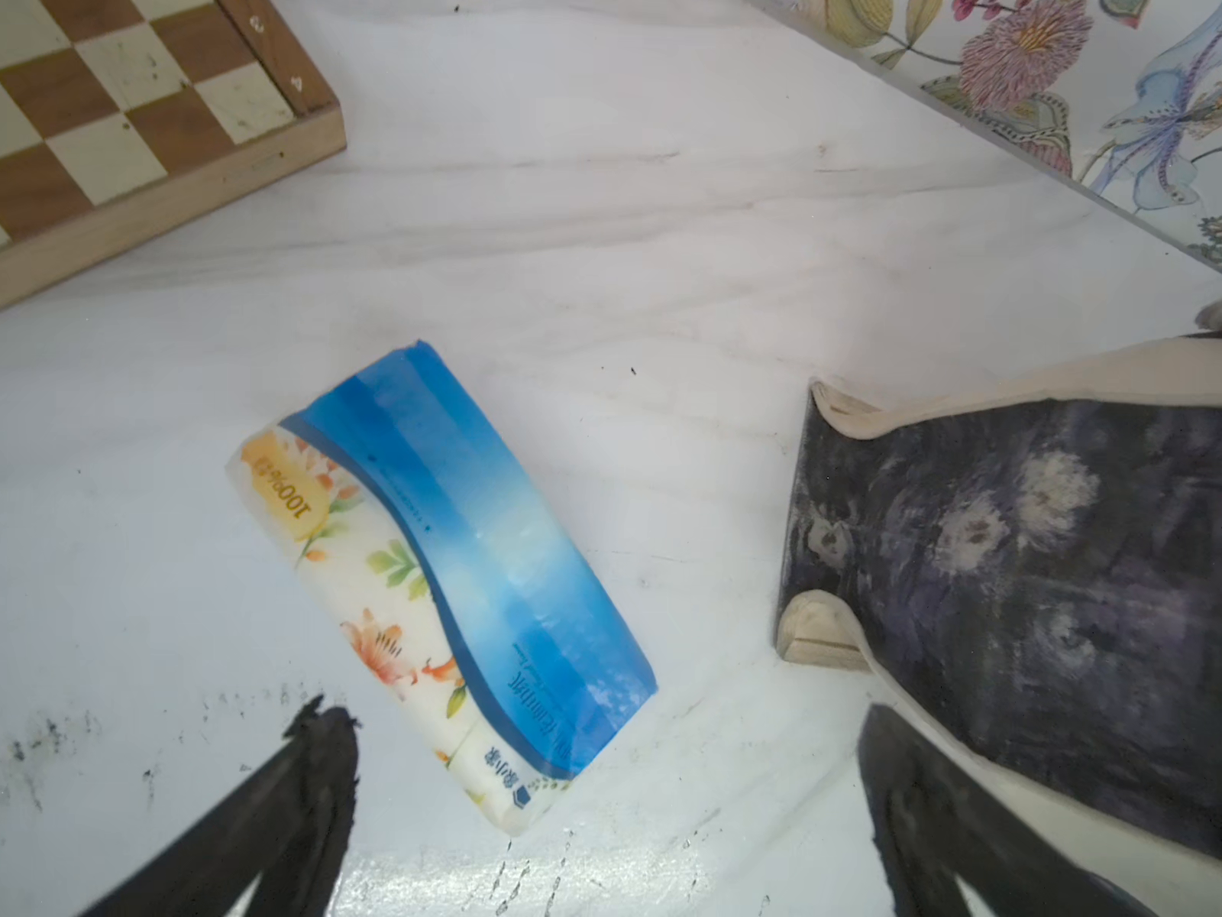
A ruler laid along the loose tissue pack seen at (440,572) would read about 13 cm.
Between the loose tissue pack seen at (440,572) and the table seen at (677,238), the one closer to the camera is the loose tissue pack.
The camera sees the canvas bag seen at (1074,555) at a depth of 19 cm.
